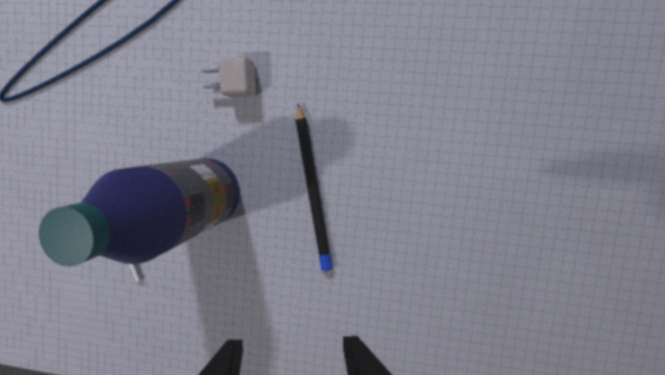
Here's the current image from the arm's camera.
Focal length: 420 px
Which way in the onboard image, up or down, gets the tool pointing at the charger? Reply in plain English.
Go up.
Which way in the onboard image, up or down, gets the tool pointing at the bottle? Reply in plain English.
Go up.
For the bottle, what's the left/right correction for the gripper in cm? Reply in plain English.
Should be 8.4 centimeters to the left.
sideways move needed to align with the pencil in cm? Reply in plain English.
That's 1.8 centimeters to the right.
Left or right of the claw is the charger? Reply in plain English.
The charger? left.
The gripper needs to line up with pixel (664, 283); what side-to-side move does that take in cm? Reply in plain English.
It's 28.3 centimeters to the right.
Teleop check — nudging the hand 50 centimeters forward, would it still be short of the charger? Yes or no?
no
